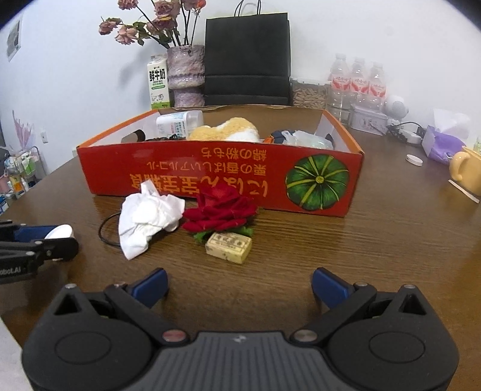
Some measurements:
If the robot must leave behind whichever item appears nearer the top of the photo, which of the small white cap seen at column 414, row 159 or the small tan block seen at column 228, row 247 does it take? The small tan block
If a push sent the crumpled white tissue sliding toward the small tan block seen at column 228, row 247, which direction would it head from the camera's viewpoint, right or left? Right
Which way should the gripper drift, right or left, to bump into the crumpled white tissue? Left
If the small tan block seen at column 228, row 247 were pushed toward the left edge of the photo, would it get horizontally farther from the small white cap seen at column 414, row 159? Yes
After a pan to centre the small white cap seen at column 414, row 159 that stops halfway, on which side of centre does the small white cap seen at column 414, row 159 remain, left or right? Right
